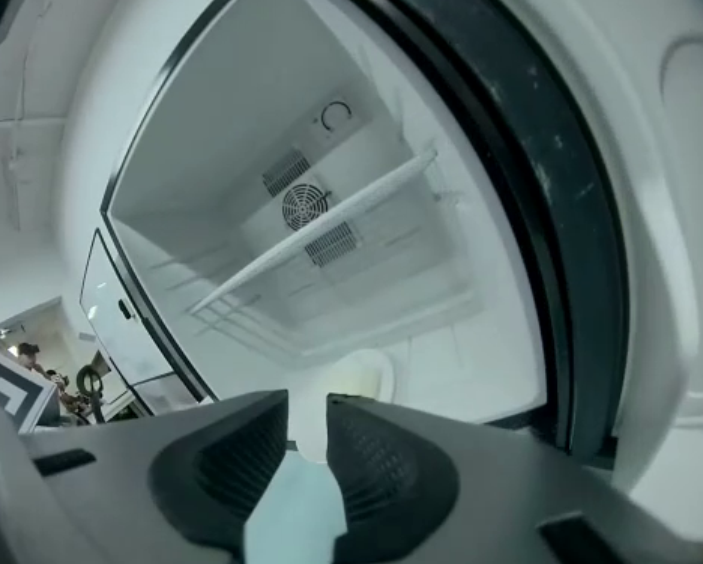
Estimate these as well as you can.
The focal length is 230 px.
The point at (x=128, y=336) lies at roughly 0.948m from the camera.
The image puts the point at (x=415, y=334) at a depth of 0.327m.
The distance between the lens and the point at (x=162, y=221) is 0.278m.
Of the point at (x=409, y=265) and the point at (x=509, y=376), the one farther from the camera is the point at (x=409, y=265).
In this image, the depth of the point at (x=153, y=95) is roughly 0.129m.
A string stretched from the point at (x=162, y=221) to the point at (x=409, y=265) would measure 0.395m.
